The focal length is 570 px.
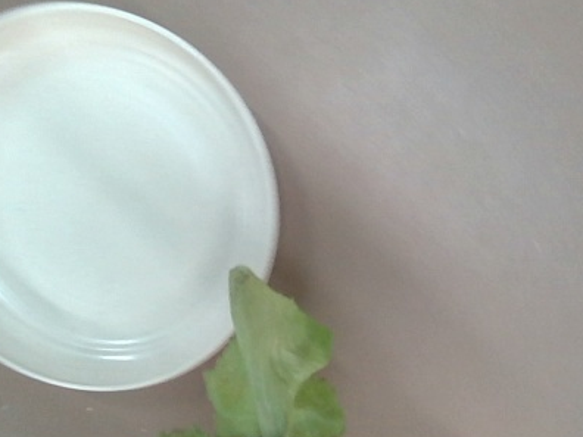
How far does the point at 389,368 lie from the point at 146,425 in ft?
0.494

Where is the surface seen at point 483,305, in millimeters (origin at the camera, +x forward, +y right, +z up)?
(310, 107, -48)

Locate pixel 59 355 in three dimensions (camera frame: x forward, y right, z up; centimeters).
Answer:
(31.9, -13.0, -7.7)

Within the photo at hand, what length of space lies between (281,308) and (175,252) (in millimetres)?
158

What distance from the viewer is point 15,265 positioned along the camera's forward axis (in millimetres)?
325

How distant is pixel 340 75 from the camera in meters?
0.301

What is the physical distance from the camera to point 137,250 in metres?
0.318

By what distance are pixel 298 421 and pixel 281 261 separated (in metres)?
0.162

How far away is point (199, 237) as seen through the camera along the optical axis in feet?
1.028

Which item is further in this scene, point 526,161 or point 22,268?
point 22,268

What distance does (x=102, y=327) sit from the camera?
324 millimetres

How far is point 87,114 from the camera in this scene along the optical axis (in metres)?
0.308

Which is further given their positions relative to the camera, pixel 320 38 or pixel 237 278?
pixel 320 38

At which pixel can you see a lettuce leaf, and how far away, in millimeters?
(270, 356), 163 millimeters

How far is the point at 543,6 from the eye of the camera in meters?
0.288

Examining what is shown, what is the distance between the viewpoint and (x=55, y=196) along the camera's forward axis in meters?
0.317

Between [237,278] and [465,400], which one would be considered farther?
[465,400]

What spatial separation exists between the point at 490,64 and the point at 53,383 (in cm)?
28.8
